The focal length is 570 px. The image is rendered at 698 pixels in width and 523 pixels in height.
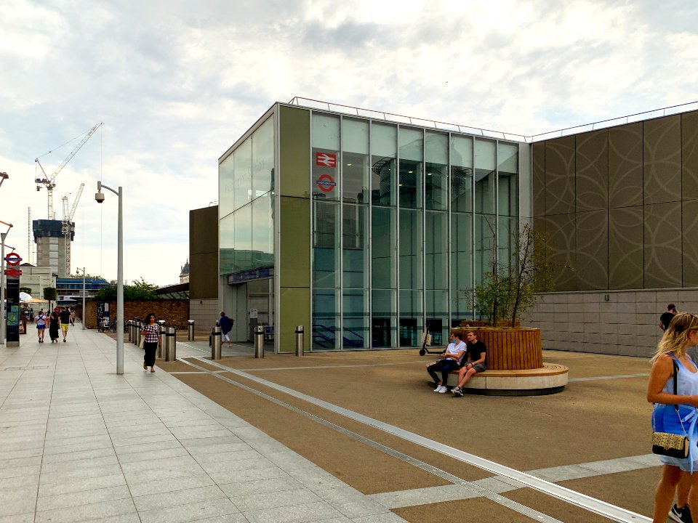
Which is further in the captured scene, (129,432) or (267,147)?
(267,147)

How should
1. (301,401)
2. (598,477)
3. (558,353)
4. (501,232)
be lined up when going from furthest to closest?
(501,232) → (558,353) → (301,401) → (598,477)

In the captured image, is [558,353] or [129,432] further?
[558,353]

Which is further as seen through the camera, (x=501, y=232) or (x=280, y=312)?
(x=501, y=232)

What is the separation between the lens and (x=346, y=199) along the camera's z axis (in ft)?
78.4

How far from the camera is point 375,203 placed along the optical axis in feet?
80.5

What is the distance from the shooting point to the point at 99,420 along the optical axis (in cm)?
898

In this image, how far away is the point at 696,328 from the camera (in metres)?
4.14

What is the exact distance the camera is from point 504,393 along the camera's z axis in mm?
11656

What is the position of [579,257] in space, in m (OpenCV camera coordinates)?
(10.14, -0.18, 25.05)

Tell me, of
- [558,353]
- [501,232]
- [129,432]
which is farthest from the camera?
[501,232]

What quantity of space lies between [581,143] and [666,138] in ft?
11.7

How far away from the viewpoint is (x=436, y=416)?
31.1ft

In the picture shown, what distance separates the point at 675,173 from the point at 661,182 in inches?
23.0

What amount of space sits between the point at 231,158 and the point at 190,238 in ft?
49.5

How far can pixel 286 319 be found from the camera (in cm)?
2216

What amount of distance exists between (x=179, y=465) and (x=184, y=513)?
1595 mm

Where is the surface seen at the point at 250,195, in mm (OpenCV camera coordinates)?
(-4415, -2949, 25562)

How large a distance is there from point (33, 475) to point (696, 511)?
20.4 feet

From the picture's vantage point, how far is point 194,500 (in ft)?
17.1

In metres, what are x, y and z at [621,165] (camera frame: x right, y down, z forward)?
(11.23, -3.97, 23.52)

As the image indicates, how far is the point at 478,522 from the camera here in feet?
15.7

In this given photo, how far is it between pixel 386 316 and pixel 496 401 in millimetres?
13608
